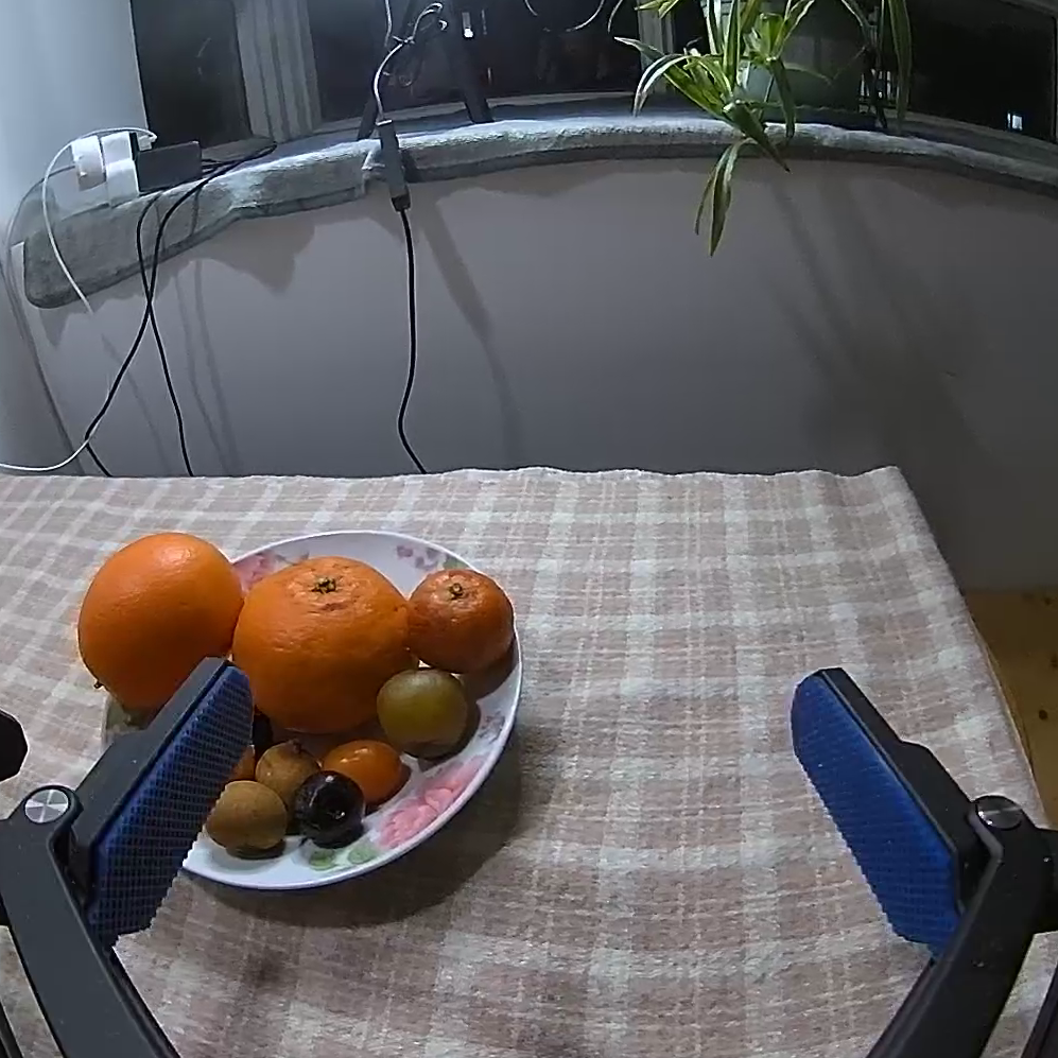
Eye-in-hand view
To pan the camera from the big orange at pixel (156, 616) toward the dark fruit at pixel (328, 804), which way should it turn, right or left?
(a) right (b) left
(a)
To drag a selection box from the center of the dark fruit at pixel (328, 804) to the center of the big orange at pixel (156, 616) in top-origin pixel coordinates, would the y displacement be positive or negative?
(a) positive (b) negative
(b)
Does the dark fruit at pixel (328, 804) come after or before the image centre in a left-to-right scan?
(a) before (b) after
(a)
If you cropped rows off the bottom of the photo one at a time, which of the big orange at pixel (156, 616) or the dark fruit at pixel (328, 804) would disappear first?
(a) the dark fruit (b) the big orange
(a)
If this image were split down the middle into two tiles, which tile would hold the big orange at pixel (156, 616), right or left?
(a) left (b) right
(a)
